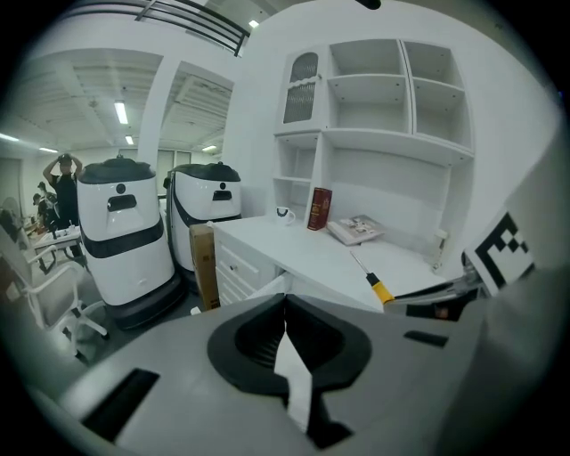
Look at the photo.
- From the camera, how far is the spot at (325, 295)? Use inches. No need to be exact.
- ~15 in.
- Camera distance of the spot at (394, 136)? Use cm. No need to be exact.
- ~41 cm.
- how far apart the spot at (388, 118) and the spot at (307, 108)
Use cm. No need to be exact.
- ~48 cm.
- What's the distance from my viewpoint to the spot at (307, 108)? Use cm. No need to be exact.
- ~58 cm.
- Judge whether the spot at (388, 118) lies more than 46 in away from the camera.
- Nope.
